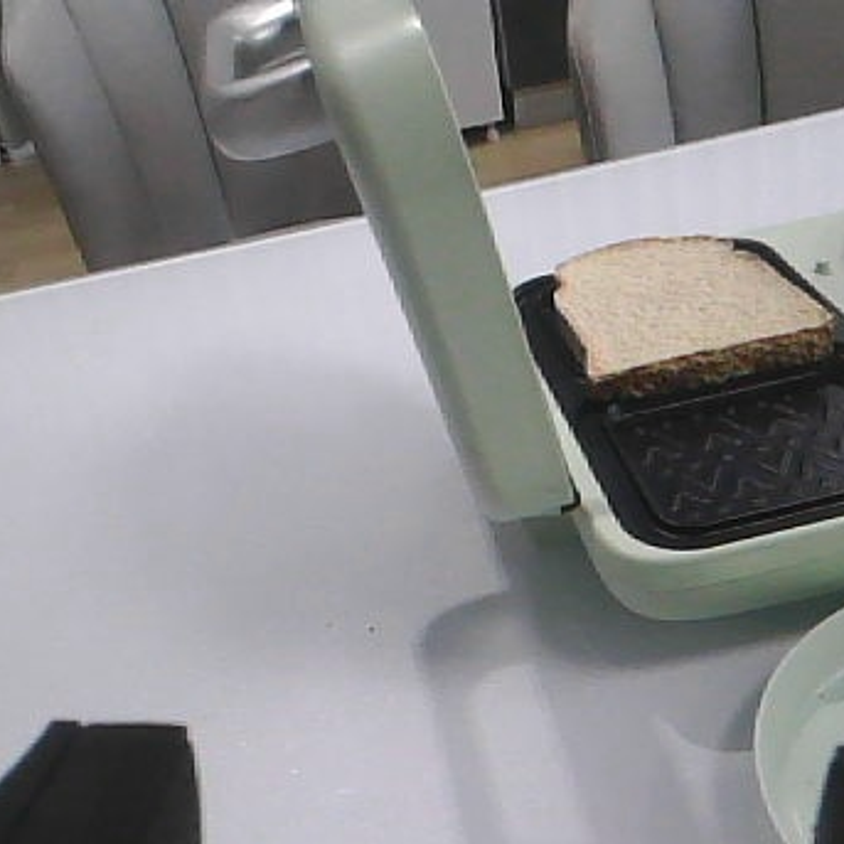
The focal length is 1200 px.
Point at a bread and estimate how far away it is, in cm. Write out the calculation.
Position in the image: (663, 313)
Edge pixels: (567, 330), (800, 289)
Apparent span = sqrt((800 - 567)**2 + (330 - 289)**2) = 237 px
Real span ~ 10.5 cm
Depth = focal length * real span / apparent span = 1200 * 10.5 / 237 = 53.2 cm
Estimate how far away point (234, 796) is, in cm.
43.9
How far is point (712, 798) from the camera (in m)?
0.405
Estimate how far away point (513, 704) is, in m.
0.455
